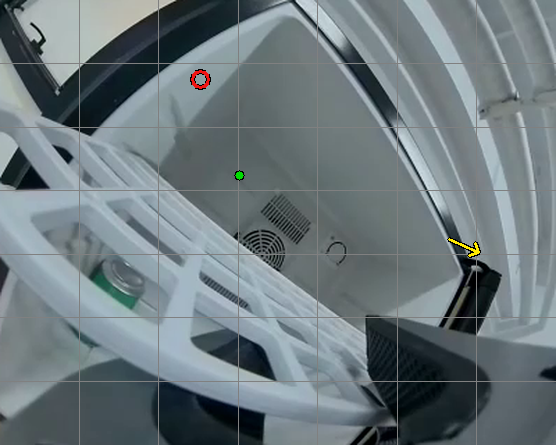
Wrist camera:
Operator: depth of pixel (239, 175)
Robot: 0.321 m.
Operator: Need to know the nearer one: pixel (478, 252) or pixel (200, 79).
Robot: Pixel (200, 79).
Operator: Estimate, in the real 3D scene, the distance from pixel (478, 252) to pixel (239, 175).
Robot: 1.521 m.
